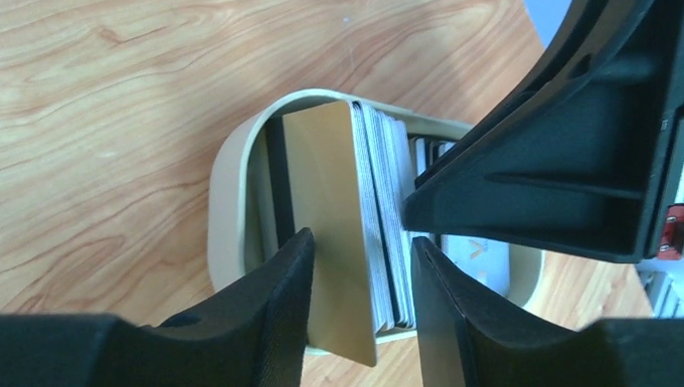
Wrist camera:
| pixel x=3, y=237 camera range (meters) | 0.15 |
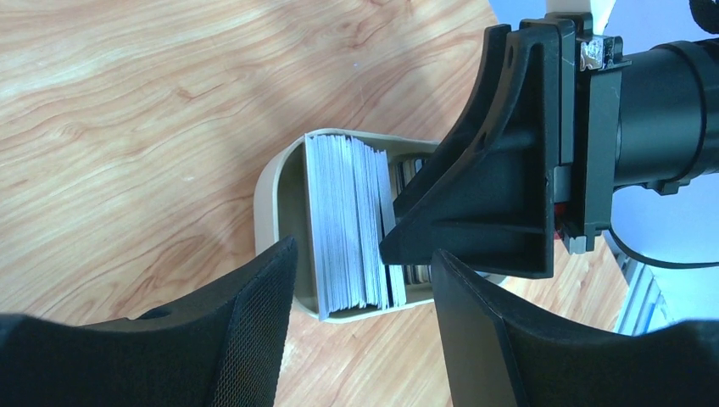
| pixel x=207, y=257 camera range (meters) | 0.19 |
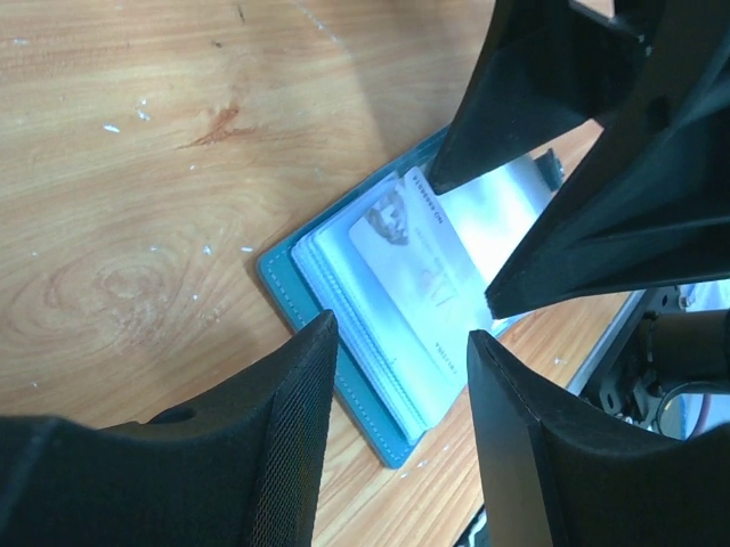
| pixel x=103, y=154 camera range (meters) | 0.15 |
